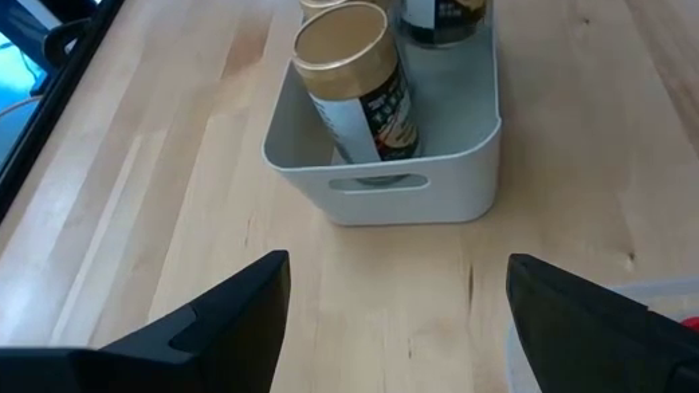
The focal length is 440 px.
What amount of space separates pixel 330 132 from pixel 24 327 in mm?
320

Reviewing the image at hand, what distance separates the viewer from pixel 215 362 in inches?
2.55

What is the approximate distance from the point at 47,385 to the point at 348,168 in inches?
8.08

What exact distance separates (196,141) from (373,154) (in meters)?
0.217

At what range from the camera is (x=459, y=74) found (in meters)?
0.351

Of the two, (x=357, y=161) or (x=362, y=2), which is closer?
(x=362, y=2)

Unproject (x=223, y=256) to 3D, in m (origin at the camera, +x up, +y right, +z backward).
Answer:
(-0.047, -0.098, -0.336)

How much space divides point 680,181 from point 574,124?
0.072 m

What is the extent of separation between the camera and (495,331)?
242mm

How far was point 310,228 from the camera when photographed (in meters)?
0.323

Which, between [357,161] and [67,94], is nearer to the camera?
[357,161]

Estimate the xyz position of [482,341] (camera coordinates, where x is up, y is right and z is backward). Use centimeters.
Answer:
(-8.1, 7.4, -24.2)

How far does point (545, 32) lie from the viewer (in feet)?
1.143

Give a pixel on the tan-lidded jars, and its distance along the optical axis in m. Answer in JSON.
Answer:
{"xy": [358, 79], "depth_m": 0.238}

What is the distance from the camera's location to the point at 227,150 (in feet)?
1.316

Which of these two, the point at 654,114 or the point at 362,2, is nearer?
the point at 362,2

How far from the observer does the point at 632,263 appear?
23.8cm

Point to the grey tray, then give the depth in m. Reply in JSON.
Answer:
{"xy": [454, 165], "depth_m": 0.227}

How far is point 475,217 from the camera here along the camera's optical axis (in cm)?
28.2
